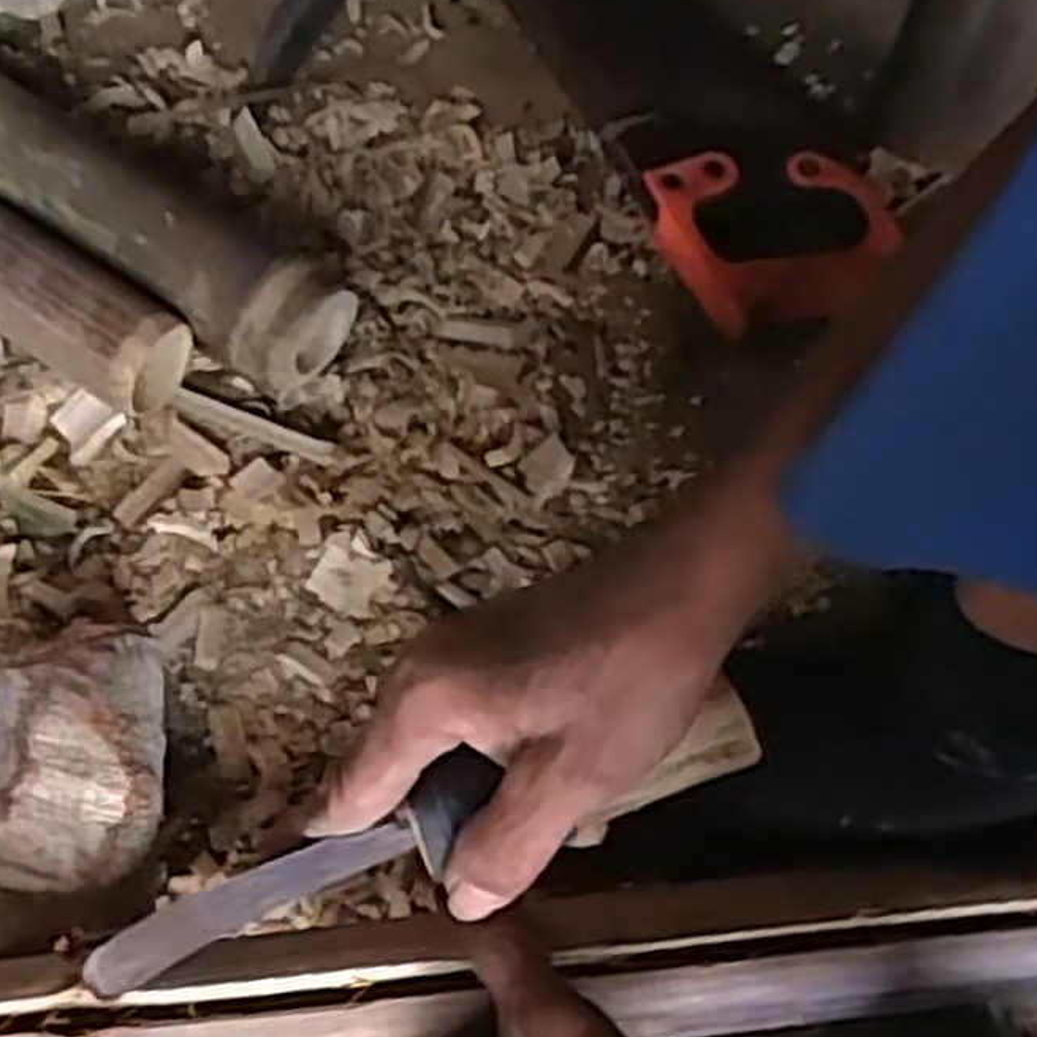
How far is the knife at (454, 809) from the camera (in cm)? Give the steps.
Opposite edges: (82, 968), (754, 724)
Real size across the line of sight: about 23.1 cm
Size in the image = sqrt((754 - 82)^2 + (968 - 724)^2) = 715 px
Focal length: about 1210 px
Distance from the camera = focal length * real size / size in the image = 1210 * 23.1 / 715 = 39.1 cm
